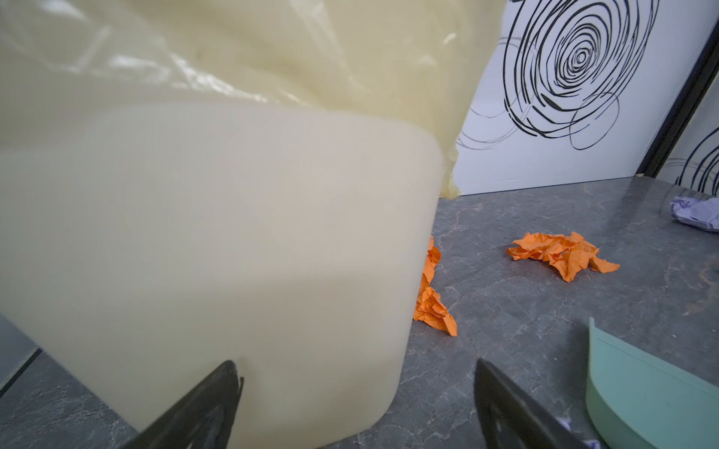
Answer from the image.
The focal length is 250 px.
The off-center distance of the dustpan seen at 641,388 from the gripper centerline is 24.5 centimeters right.
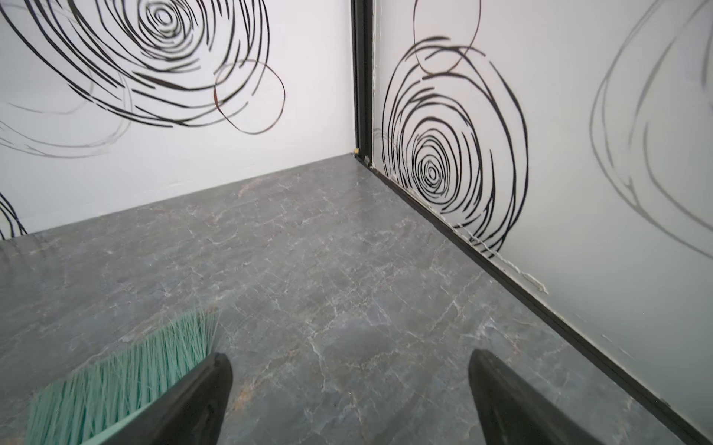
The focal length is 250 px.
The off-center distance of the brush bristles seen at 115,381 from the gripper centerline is 19.0 centimeters left.
